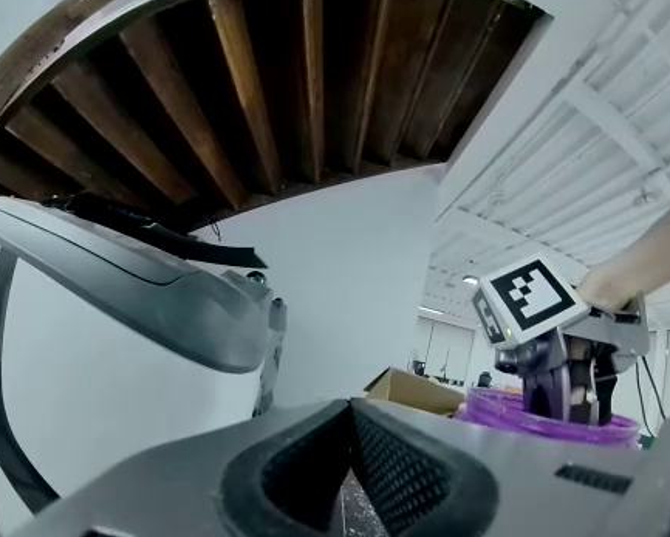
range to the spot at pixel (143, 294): 18 cm
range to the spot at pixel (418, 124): 135 cm
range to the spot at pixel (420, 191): 167 cm
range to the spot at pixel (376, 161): 159 cm
